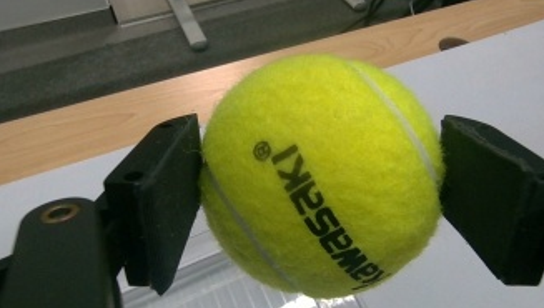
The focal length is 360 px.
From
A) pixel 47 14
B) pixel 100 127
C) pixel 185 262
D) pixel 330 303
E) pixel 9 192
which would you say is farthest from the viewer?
pixel 47 14

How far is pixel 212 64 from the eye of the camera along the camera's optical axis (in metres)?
1.516

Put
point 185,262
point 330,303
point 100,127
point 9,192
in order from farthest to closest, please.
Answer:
1. point 100,127
2. point 9,192
3. point 185,262
4. point 330,303

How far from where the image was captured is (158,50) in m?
1.571

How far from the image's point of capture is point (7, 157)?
35.2cm

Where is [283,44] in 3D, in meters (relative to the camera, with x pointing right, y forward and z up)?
(0.055, 1.617, 0.483)

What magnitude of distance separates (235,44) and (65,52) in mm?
690

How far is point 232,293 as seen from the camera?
24.5 centimetres

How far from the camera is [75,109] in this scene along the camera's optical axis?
1.282 feet

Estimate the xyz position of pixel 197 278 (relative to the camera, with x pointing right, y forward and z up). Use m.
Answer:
(-0.052, 0.252, -0.087)

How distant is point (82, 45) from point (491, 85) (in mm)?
1622

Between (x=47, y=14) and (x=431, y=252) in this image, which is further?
(x=47, y=14)

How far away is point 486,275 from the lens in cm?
25.0

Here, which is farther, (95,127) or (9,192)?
(95,127)

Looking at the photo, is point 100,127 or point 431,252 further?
point 100,127

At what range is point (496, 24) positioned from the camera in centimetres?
50.4

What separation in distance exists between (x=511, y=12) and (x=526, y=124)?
27.3cm

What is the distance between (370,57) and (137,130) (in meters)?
0.287

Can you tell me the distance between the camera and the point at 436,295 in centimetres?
24.0

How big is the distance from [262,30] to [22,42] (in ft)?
3.272

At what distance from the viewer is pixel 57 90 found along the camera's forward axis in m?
1.405

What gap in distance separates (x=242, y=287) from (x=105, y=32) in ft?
5.502

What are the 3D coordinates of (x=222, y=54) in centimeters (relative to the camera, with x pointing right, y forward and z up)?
(-20.7, 156.1, 41.9)
